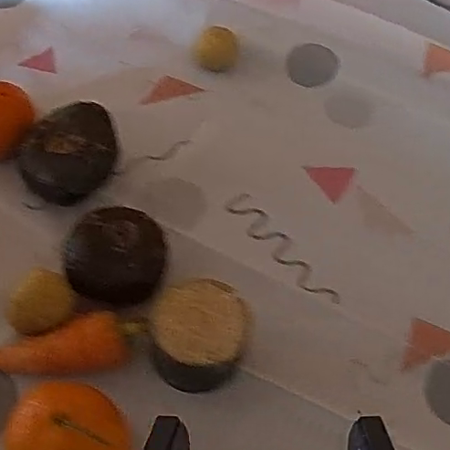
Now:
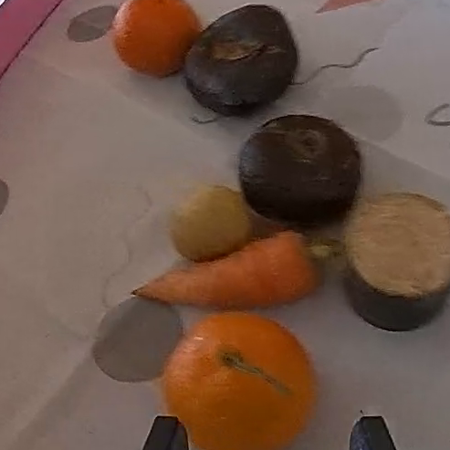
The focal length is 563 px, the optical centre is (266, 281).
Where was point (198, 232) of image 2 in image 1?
[28, 310]
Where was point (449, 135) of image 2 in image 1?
[246, 222]
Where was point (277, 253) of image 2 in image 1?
[94, 329]
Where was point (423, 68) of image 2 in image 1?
[228, 161]
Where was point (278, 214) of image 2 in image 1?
[96, 296]
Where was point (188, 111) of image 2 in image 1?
[21, 198]
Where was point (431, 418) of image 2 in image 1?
out of view
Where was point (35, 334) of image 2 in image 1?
out of view
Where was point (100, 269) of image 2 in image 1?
out of view
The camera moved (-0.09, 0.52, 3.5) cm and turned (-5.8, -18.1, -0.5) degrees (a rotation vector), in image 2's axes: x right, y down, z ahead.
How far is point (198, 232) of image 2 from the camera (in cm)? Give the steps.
In image 1: (28, 310)
Lens distortion: too large to triangulate
Depth by eye: about 17.8 cm
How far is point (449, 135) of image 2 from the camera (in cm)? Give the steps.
In image 1: (246, 222)
Lens distortion: too large to triangulate
Depth by eye: about 20.4 cm
